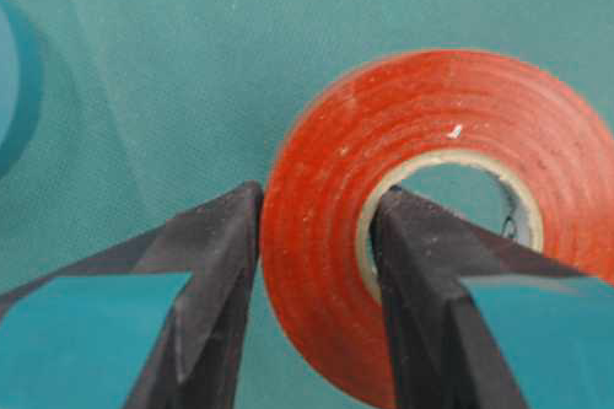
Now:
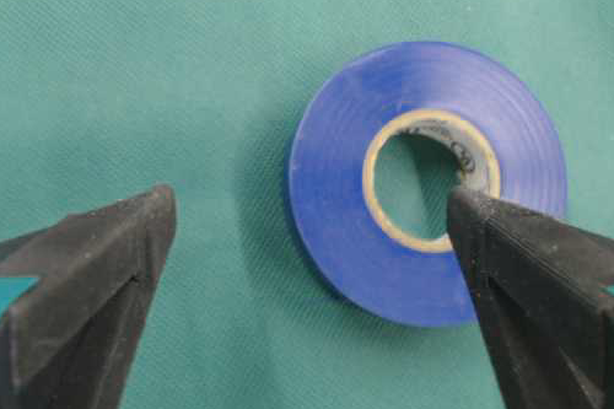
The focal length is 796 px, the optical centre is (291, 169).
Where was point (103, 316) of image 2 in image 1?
on the gripper
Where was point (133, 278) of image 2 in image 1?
on the gripper
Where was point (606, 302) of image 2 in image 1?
on the gripper
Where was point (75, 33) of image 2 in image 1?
out of view
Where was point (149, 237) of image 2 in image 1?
on the gripper
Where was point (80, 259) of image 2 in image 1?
on the gripper
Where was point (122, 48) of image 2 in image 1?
out of view
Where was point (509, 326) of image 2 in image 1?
on the gripper
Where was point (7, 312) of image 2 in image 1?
on the gripper
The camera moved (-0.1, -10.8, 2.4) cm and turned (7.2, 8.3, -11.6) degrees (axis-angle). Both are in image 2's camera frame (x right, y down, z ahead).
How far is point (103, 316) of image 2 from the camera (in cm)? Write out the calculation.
Match in image 1: it moves with the camera, so can't triangulate
Depth ≈ 14.2 cm
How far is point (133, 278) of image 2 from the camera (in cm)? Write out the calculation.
Match in image 1: it moves with the camera, so can't triangulate
Depth ≈ 14.7 cm
